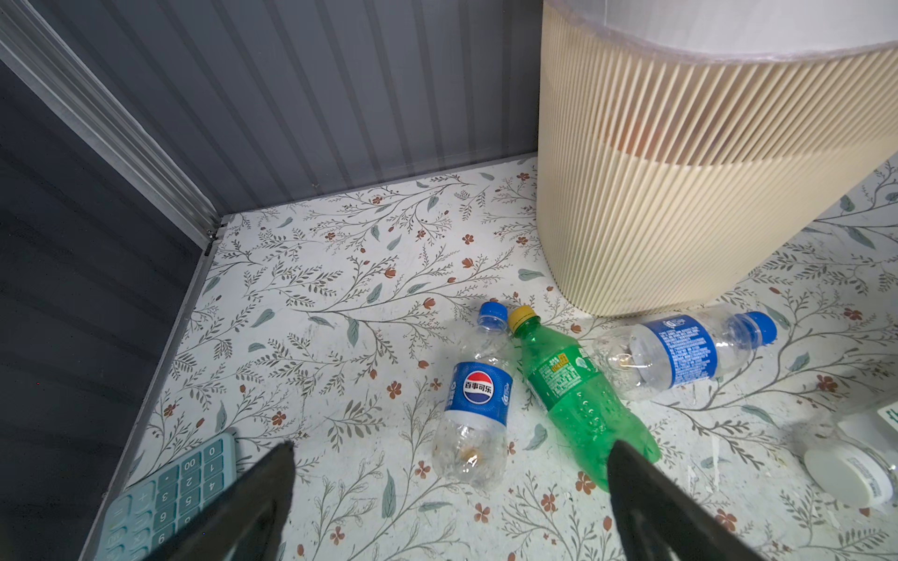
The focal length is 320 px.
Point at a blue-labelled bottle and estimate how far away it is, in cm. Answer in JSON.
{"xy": [469, 441], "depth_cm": 24.9}
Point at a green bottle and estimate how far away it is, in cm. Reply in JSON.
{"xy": [587, 412], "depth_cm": 25.3}
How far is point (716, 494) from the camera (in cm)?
25.9
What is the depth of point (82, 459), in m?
0.351
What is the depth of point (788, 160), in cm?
17.9
